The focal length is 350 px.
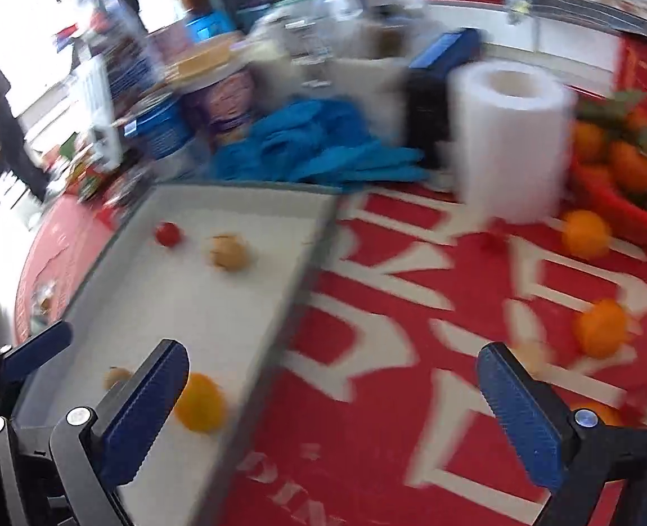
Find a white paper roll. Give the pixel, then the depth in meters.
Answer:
(510,140), 0.181 meters

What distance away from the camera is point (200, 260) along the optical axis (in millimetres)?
287

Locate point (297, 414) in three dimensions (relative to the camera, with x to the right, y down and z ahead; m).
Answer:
(-0.016, 0.090, 0.193)

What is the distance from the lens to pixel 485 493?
13.8 cm

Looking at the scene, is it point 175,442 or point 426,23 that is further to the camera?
point 426,23

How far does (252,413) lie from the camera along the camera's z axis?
183 mm

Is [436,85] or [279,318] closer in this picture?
[279,318]

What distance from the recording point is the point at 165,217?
33.5 centimetres

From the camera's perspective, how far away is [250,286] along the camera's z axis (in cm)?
25.7

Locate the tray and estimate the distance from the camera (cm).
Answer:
(237, 309), 24.7 cm

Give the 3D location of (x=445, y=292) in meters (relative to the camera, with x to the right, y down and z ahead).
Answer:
(0.079, 0.020, 0.217)

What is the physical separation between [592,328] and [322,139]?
25.3 centimetres

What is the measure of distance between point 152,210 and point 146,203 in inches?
0.41

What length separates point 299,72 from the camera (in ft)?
0.91

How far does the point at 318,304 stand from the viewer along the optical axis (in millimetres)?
236

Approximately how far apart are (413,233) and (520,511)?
0.666 ft

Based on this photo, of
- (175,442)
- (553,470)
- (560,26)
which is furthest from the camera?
(560,26)

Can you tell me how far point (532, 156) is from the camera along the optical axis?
0.608 feet

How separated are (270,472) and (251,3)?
2.61 metres
